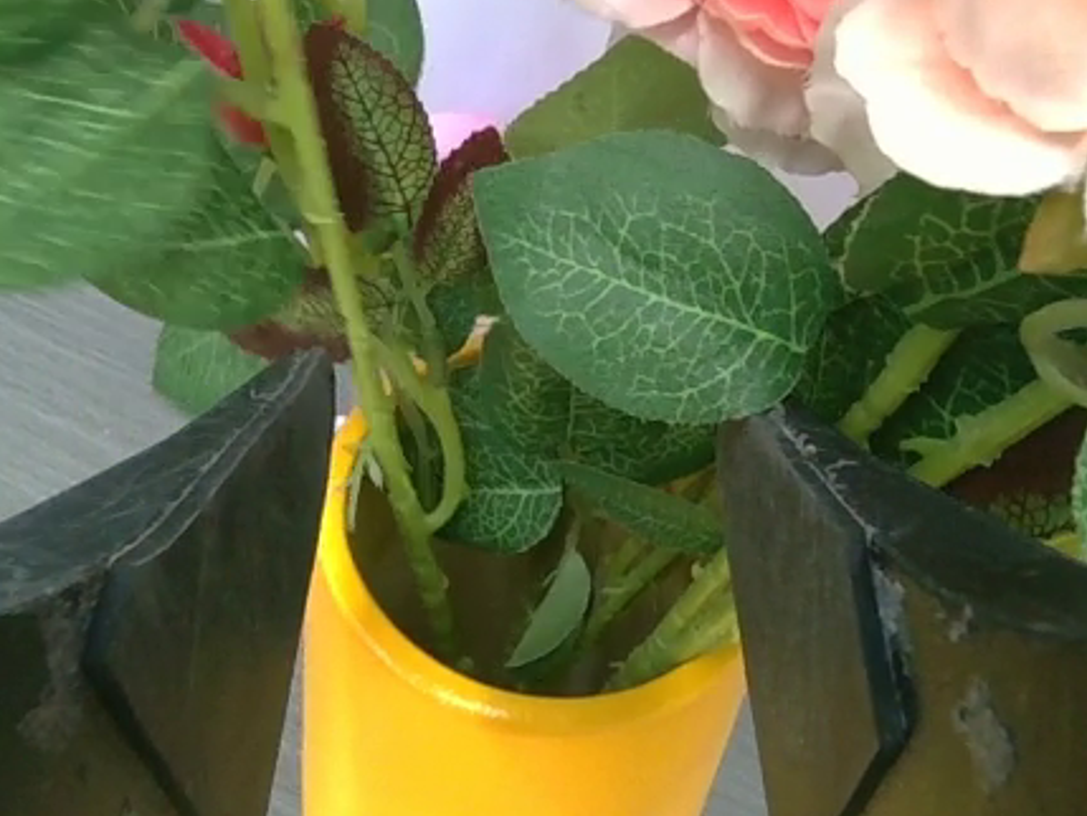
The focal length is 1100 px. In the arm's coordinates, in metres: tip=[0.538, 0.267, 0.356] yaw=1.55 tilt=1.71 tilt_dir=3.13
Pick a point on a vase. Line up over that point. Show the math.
Vase: pixel (470, 776)
Spot straight below the gripper: (518, 390)
Offset right in the image: about -0.004 m
Offset up in the image: about -0.019 m
Image right, in the arm's axes = (cos(yaw), sin(yaw)) = (cos(1.55), sin(1.55)) = (0.021, 1.000)
Image up, in the arm's axes = (-sin(yaw), cos(yaw)) = (-1.000, 0.021)
Move = offset right * image right + offset up * image up = -0.004 * (0.021, 1.000) + (-0.019) * (-1.000, 0.021) = (0.019, -0.004) m
Target = tip + move = (0.538, 0.267) + (0.019, -0.004) = (0.557, 0.263) m
Distance to move = sqrt(0.019^2 + (-0.004)^2) = 0.019 m
Already lined up (within 0.02 m)? 0.019 < 0.02, so yes
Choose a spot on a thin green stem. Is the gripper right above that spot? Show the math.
Thin green stem: pixel (910, 358)
Spot straight below the gripper: (518, 390)
Offset right in the image: about 0.041 m
Offset up in the image: about -0.018 m (as if seen from straight overhead; perspective puts the point's pixel above the landing spot)
Image right, in the arm's axes = (cos(yaw), sin(yaw)) = (cos(1.55), sin(1.55)) = (0.021, 1.000)
Image up, in the arm's axes = (-sin(yaw), cos(yaw)) = (-1.000, 0.021)
Move = offset right * image right + offset up * image up = 0.041 * (0.021, 1.000) + (-0.018) * (-1.000, 0.021) = (0.019, 0.041) m
Target = tip + move = (0.538, 0.267) + (0.019, 0.041) = (0.557, 0.308) m
Distance to move = sqrt(0.019^2 + 0.041^2) = 0.045 m
Lined up (within 0.02 m)? 0.045 >= 0.02, so no
